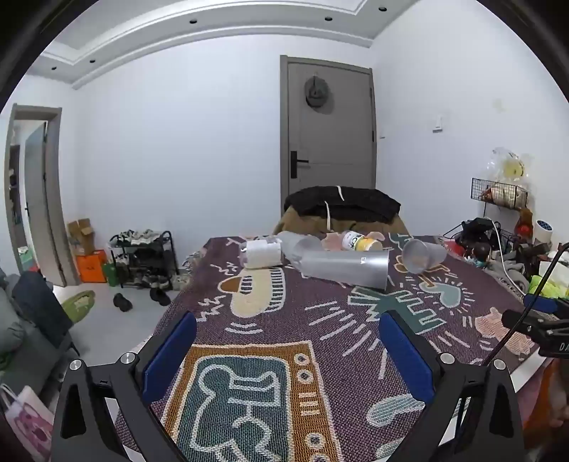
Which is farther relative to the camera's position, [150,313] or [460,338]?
[150,313]

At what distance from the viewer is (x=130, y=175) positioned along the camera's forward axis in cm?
161.1

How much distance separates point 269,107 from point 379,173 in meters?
1.155

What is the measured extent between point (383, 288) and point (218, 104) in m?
1.891

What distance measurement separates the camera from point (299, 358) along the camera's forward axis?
10.55 inches

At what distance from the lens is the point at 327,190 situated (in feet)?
3.067

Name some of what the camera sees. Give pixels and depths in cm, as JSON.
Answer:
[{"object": "patterned woven cloth", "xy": [320, 320], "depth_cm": 35.0}]

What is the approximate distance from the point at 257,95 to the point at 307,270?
68.98 inches

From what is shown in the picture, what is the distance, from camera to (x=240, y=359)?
0.265m

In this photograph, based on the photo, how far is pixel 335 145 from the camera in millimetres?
1771

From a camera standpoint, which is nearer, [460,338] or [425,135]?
[460,338]

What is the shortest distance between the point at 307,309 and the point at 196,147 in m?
1.786

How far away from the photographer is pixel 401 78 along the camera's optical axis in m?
1.147

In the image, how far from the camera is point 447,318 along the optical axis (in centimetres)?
31.1

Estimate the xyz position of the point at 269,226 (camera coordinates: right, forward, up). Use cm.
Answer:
(-15.8, 196.8, 18.3)

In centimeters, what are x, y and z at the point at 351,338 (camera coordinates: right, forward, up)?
(9.9, 30.3, -14.0)

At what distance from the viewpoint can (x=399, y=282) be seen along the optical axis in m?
0.457

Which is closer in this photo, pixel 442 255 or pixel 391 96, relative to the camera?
pixel 442 255
